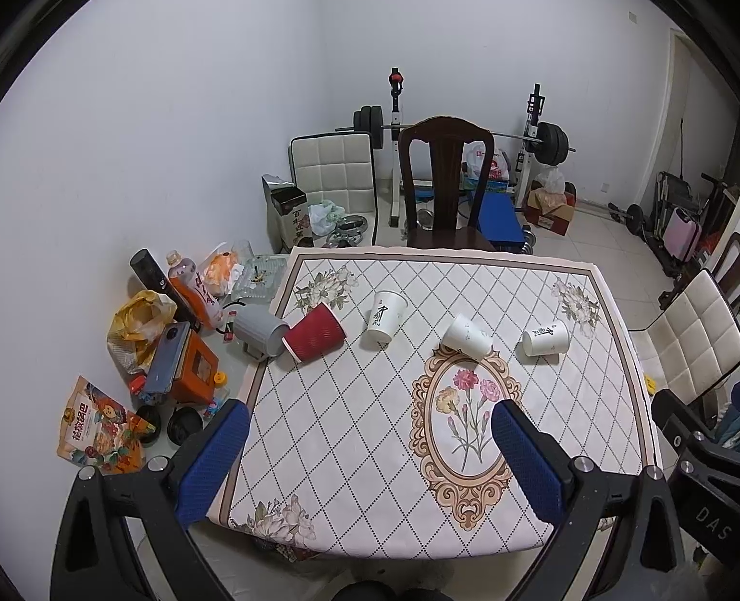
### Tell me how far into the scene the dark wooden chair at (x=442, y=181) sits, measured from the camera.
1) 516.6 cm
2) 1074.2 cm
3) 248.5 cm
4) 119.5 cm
4

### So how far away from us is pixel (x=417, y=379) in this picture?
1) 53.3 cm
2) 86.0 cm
1

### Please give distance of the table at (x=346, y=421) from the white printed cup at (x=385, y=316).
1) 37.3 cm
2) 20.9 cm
2

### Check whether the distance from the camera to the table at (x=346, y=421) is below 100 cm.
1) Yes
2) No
1

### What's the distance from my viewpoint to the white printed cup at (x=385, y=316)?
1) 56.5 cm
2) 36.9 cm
1

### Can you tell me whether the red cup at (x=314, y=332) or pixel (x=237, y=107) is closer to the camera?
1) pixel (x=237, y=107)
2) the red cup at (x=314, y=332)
2

